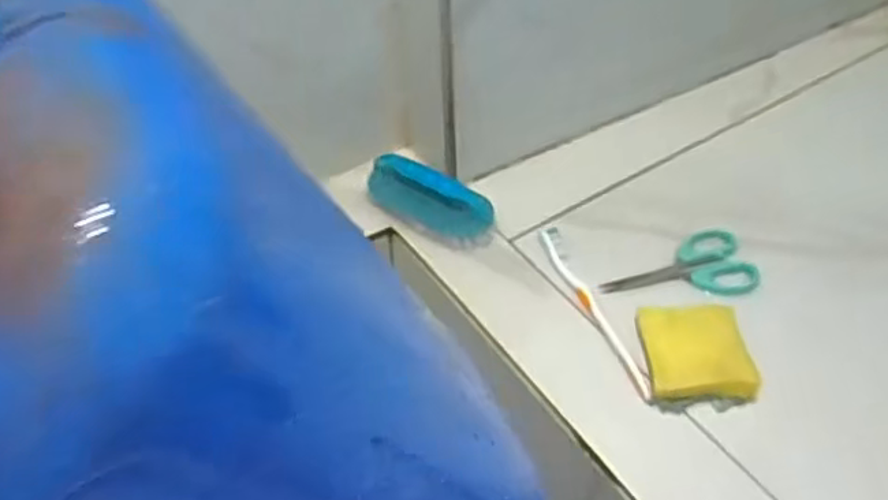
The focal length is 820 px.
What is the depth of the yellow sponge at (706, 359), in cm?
58.3
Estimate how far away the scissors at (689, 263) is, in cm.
65.6
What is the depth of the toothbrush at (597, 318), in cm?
63.2
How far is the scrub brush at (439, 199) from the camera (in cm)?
69.7
